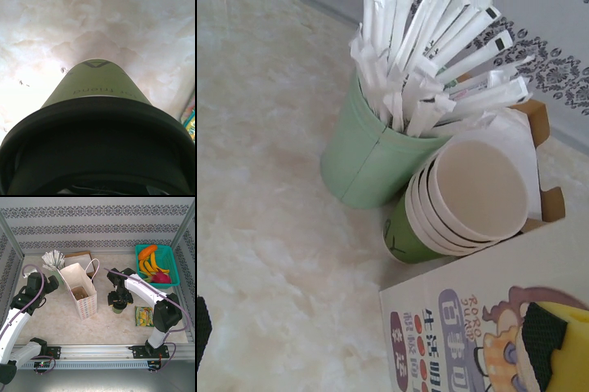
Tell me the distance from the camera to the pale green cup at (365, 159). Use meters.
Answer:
approximately 0.297 meters
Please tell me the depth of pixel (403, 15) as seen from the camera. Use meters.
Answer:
approximately 0.258 meters
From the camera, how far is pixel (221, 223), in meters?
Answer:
approximately 0.323 meters
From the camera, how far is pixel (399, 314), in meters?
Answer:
approximately 0.307 meters
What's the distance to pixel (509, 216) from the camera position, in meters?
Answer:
approximately 0.284 meters
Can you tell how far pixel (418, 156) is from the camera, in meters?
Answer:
approximately 0.285 meters
